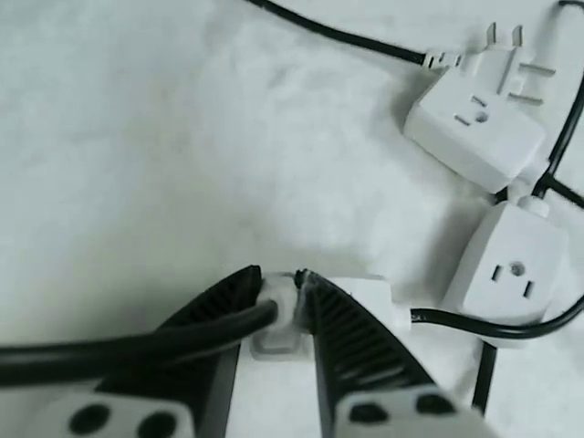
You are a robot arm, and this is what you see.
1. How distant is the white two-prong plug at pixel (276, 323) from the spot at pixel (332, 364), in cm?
Around 3.1 cm, point to point.
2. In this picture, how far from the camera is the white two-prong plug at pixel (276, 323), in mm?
120 mm, roughly.
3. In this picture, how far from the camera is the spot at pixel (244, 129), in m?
Looks like 0.177 m.
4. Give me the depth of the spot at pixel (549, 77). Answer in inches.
7.9 in from the camera.
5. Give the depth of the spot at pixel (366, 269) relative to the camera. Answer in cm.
The spot at pixel (366, 269) sits about 16.6 cm away.
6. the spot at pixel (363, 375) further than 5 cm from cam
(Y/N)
Y
